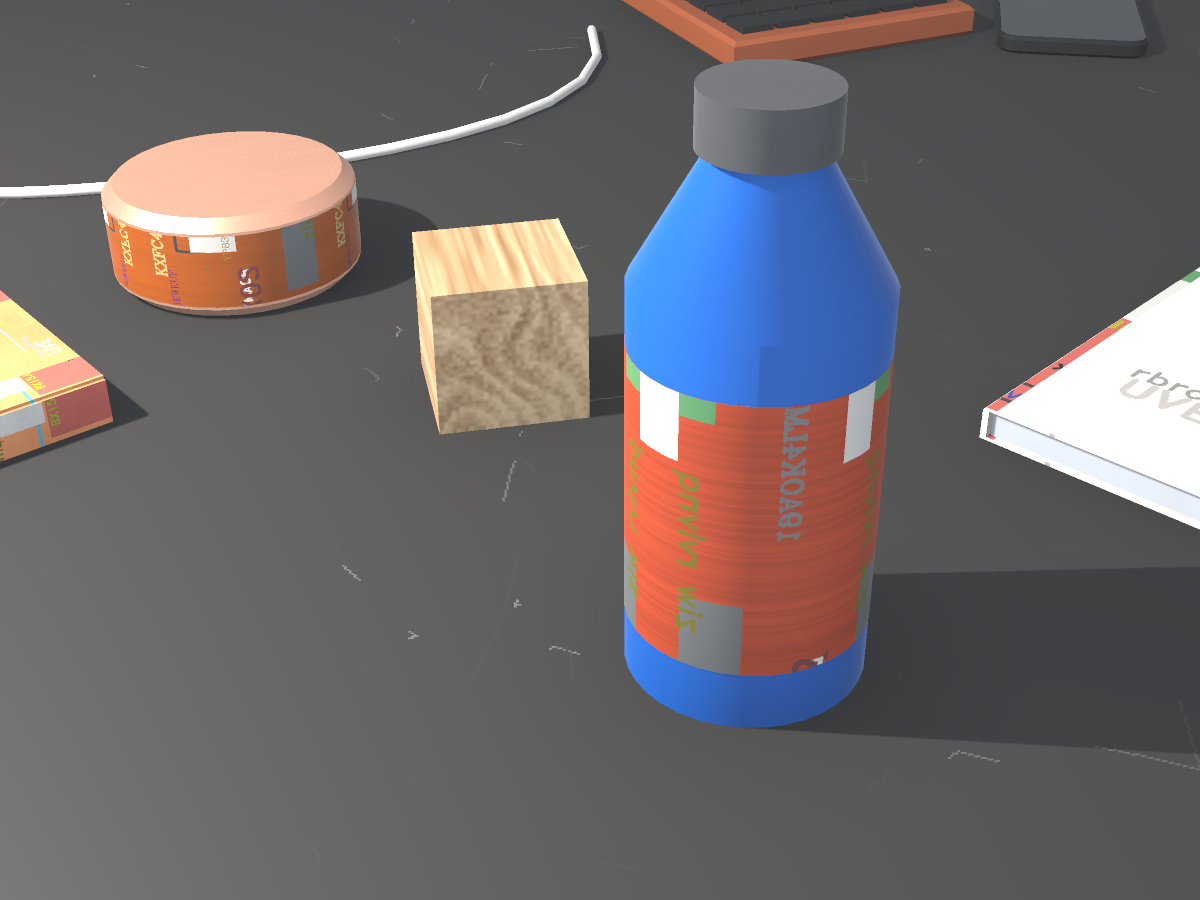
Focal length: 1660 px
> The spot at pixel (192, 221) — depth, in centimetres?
About 53 cm
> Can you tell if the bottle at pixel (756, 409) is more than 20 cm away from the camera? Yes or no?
Yes
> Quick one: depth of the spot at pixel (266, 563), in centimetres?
About 43 cm
